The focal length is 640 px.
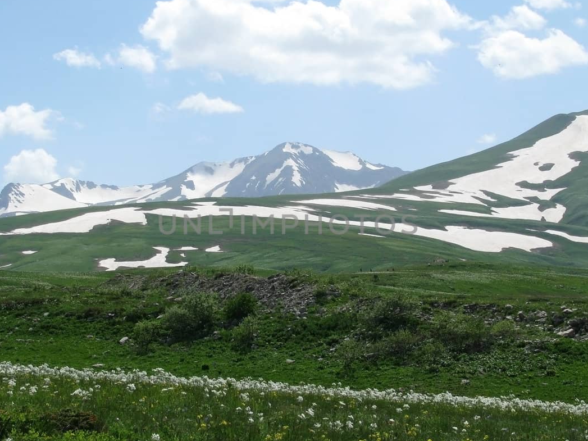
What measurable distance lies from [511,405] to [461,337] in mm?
14991

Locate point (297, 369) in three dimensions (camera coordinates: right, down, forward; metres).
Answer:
(0.18, 8.18, 35.27)

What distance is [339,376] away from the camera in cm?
3408

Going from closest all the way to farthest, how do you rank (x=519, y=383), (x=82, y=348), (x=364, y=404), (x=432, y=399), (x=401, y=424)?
(x=401, y=424) < (x=364, y=404) < (x=432, y=399) < (x=519, y=383) < (x=82, y=348)

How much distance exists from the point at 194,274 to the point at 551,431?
41767 mm

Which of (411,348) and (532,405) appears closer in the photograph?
(532,405)

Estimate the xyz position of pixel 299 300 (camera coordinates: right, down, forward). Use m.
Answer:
(0.38, 5.59, 44.87)

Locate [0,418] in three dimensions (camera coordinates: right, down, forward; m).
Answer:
(-5.63, 3.80, 12.29)

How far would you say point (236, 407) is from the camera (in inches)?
627

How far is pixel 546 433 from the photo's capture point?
15.6 metres

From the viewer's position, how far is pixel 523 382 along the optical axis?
32918mm

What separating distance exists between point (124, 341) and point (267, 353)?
940cm

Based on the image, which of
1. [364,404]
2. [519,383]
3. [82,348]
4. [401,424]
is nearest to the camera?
[401,424]

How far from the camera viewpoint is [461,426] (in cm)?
1606

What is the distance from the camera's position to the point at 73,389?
1706 cm

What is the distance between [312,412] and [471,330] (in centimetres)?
2356

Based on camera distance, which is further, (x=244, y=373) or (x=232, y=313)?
(x=232, y=313)

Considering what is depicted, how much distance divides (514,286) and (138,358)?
48.4 m

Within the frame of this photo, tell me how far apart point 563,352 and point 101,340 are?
91.0 feet

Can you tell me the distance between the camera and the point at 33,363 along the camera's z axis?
35.7 meters

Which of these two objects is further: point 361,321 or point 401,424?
point 361,321

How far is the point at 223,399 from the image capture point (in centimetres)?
1734

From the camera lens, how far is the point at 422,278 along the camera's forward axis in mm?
72053
